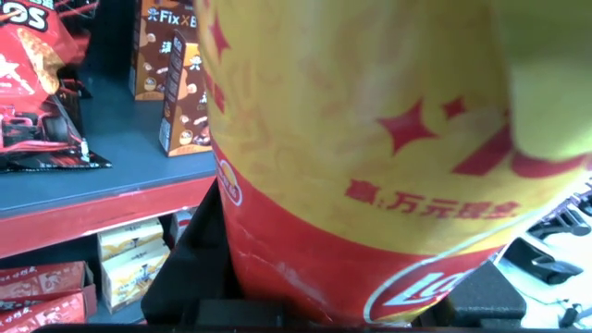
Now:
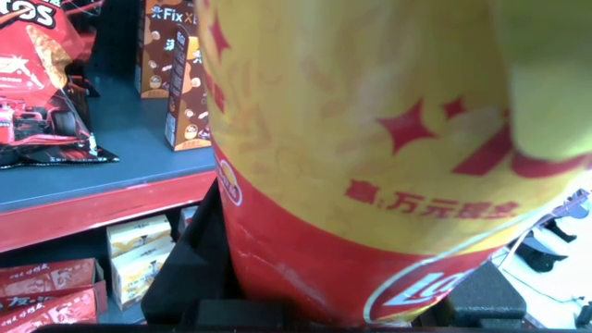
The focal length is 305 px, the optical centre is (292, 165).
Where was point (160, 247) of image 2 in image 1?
[151, 250]
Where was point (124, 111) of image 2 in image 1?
[117, 114]
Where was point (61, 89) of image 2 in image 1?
[53, 94]
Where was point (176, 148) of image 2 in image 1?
[170, 154]
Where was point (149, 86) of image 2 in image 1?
[143, 88]
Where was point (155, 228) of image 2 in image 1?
[147, 231]
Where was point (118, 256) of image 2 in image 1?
[109, 259]
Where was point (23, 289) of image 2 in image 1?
[9, 293]
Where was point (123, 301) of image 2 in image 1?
[113, 304]
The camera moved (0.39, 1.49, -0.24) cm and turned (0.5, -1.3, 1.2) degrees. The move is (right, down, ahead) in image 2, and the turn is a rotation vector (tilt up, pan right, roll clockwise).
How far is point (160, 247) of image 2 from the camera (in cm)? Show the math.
Same point in image 1: (151, 250)
Lens distortion: small
Without the rotation = (151, 250) rotated by (-0.5, 1.3, -1.2) degrees = (161, 255)
Parallax in y = 255 - 247 = 8 px, too small to triangulate
Estimated depth ≈ 60.1 cm
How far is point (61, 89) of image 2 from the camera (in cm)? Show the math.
Same point in image 1: (53, 94)
Lens distortion: small
Without the rotation = (53, 94) rotated by (-0.5, 1.3, -1.2) degrees = (63, 103)
Parallax in y = 103 - 89 = 14 px
Pixels from centre = 103 - 165 = -62 px
Depth = (focal length · move down - pixels from centre · move ahead) / parallax = (305 · 1.49 - (-62) · (-0.24)) / 14 = (454.45 - 14.88) / 14 = 439.57 / 14 = 31.4 cm
